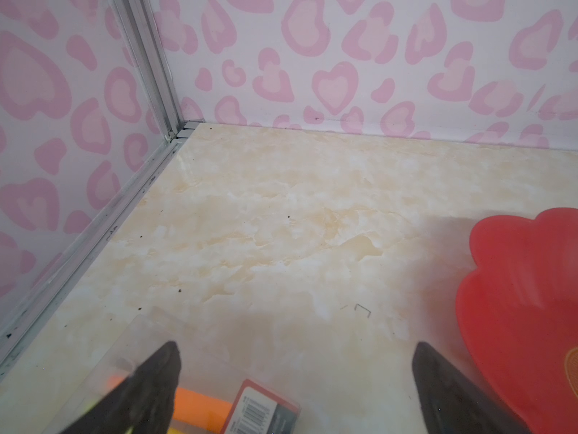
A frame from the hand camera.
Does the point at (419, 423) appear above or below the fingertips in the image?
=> In the image, the point at (419, 423) is below the fingertips.
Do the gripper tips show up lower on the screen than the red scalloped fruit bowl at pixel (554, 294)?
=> Yes.
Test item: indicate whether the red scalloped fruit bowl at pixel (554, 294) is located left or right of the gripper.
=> Confirmed: right.
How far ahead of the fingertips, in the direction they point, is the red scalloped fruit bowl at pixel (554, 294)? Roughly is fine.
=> I'd say 4 in.
